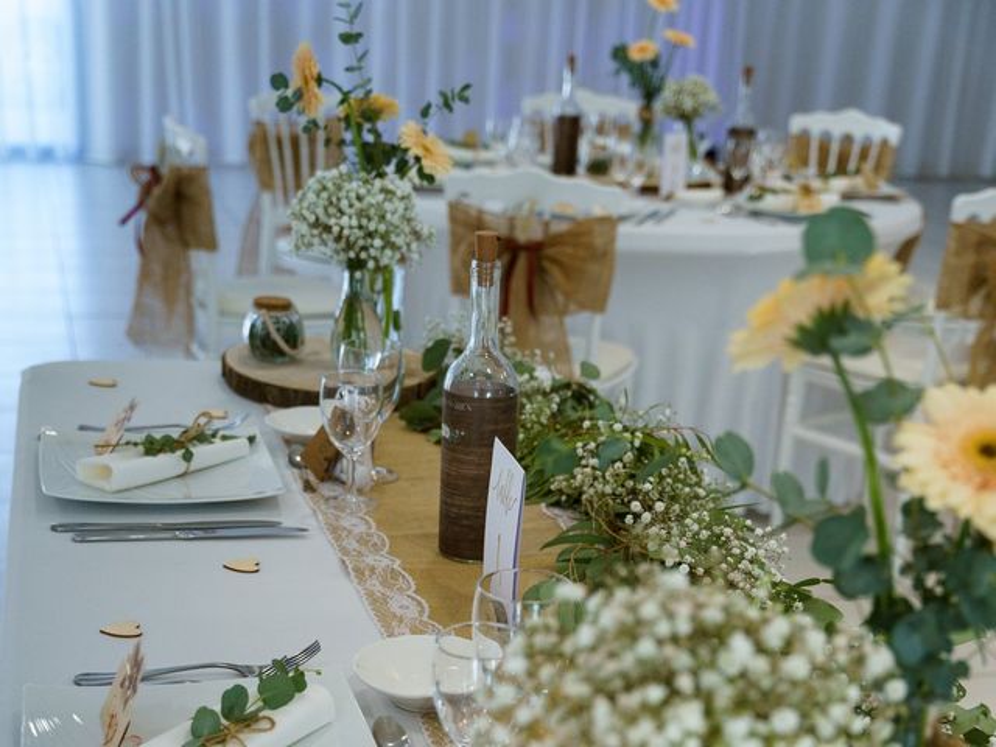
Range to the white plate at (162,494)? -> 1.83 m
distance from camera to the wooden tree slice? -> 2.25 m
Please tell me the depth of the dinner fork at (176,669) as seen from the camera. -> 1.52 m
How far is the dinner knife at (198,533) from me, looking through this camera? -> 1.77 m
What's the range from the camera to the spot at pixel (349,641)? -> 1.59 m
